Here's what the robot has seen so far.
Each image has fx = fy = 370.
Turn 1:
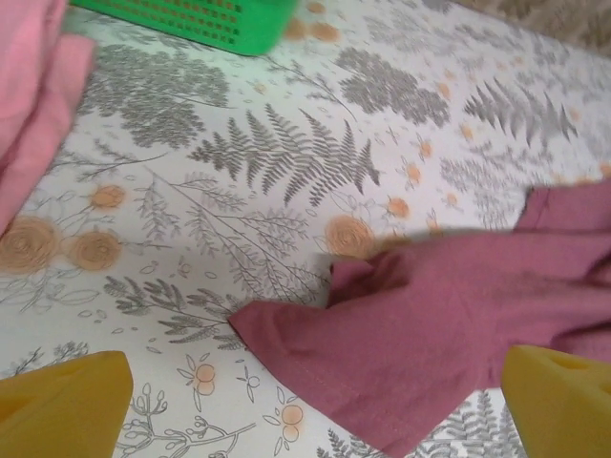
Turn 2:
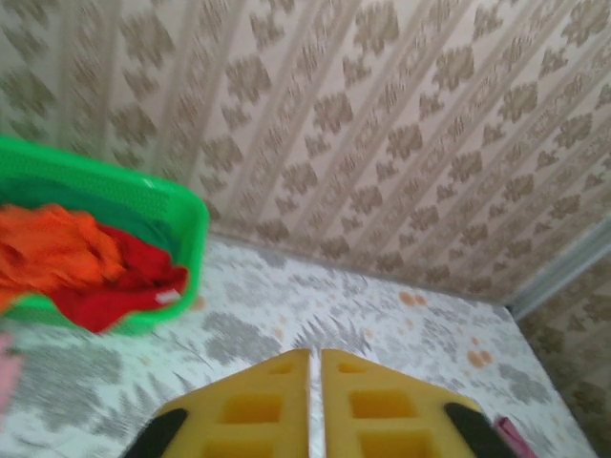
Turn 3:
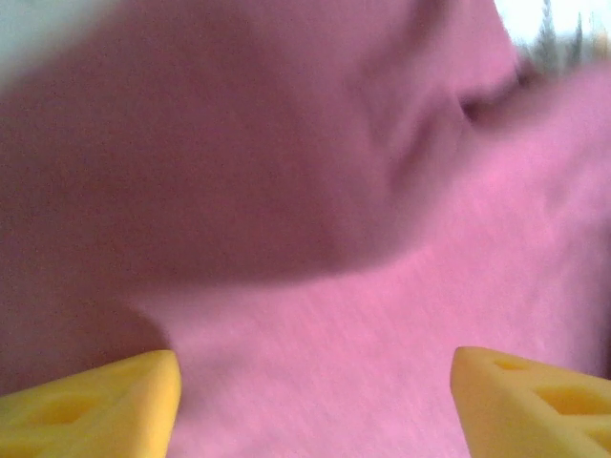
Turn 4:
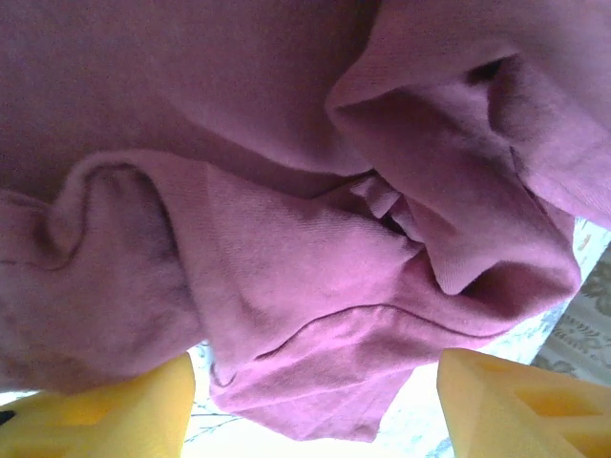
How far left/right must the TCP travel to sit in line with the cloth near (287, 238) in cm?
Left by 0.7 cm

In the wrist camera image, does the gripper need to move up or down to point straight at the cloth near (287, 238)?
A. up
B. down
A.

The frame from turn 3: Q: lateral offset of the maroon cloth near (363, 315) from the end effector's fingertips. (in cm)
Right by 1.6 cm

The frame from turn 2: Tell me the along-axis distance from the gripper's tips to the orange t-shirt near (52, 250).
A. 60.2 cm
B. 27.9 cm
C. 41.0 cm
B.

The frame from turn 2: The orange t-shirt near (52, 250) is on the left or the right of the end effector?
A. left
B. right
A.

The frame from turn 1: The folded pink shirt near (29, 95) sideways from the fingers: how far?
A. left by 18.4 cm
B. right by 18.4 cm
A.

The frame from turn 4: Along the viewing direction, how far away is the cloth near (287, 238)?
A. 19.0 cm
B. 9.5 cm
B.

